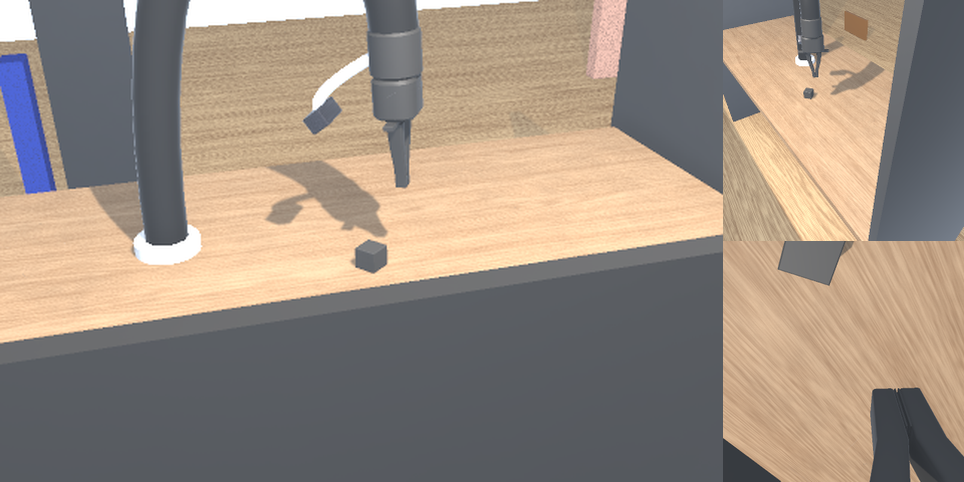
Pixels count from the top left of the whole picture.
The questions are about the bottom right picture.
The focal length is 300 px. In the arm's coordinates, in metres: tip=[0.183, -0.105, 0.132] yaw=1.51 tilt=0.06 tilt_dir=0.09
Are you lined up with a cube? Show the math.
Cube: pixel (811, 259)
Going straight down, the gripper lands at: (861, 288)
Gap right in the picture ≈ -0.032 m
Gap up in the picture ≈ 0.030 m
Picture right, in the arm's axes = (cos(yaw), sin(yaw)) = (cos(1.51), sin(1.51)) = (0.061, 0.998)
Picture up, in the arm's axes = (-sin(yaw), cos(yaw)) = (-0.998, 0.061)
Move = gap right · picture right + gap up · picture up = -0.032 · (0.061, 0.998) + 0.030 · (-0.998, 0.061) = (-0.032, -0.030) m
New position = tip + move = (0.183, -0.105) + (-0.032, -0.030) = (0.151, -0.135) m
Distance to move = √((-0.032)² + (-0.030)²) = 0.044 m
Lined up (within 0.02 m)? 0.044 ≥ 0.02, so no
